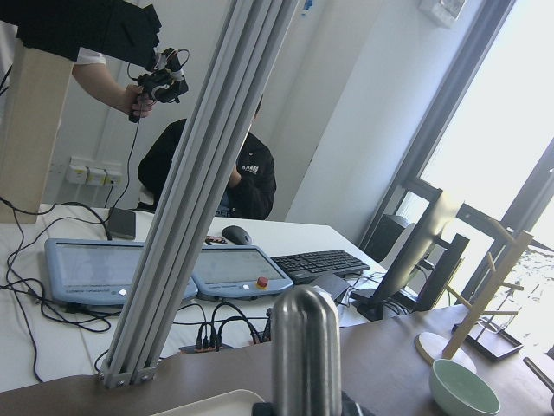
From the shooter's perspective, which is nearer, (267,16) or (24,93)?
(267,16)

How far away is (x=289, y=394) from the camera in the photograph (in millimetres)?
119

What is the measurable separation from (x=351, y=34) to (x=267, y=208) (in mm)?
1118

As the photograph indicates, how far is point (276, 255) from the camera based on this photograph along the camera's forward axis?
1335 mm

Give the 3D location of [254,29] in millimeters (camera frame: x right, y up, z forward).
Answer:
(-23, 177, 396)

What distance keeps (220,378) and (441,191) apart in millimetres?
613

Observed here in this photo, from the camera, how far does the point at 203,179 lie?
44.9cm

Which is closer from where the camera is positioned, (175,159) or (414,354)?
(175,159)

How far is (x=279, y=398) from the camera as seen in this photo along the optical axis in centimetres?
12.2

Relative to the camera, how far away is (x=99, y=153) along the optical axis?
222.7cm

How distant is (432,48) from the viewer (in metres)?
2.574

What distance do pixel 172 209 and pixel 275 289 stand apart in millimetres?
661

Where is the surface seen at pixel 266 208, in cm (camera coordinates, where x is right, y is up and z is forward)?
(-5.3, 0.9, 189.1)

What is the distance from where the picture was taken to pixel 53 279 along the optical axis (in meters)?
0.781

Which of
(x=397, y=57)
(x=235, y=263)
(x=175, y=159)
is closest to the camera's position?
(x=175, y=159)

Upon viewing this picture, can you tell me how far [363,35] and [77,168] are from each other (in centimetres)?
170.6

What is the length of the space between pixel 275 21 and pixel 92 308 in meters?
0.645

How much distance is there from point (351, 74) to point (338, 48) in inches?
6.81

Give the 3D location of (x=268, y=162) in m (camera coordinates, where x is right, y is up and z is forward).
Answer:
(-0.042, 0.229, 1.926)

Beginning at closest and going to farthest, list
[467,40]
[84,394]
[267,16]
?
[267,16]
[84,394]
[467,40]

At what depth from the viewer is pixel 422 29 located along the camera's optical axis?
7.945ft

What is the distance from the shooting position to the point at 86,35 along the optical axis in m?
0.834

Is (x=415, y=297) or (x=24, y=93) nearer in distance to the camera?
(x=24, y=93)
